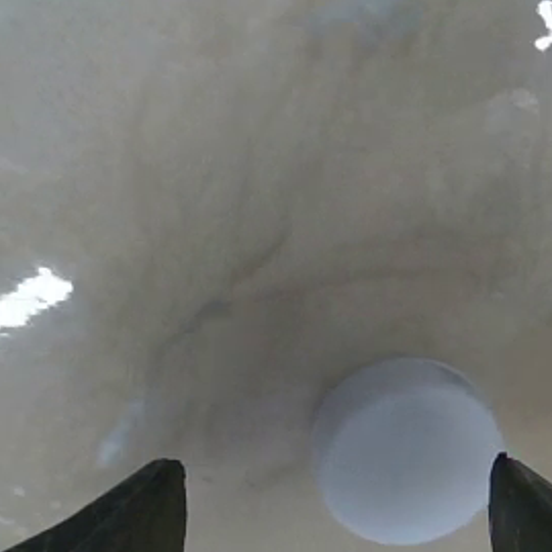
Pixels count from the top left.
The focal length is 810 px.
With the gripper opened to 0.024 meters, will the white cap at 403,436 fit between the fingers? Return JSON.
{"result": false}
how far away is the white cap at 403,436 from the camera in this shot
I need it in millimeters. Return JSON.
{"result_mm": 167}
